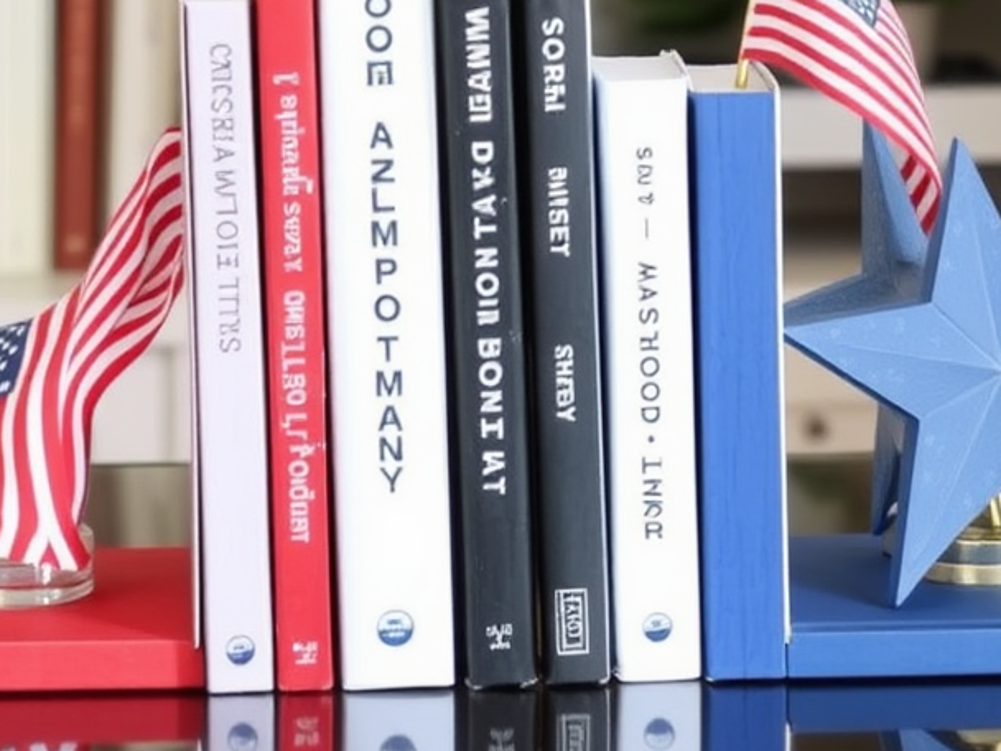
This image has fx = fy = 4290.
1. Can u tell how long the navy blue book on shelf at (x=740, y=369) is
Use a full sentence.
The longest side of the navy blue book on shelf at (x=740, y=369) is approximately 18 cm.
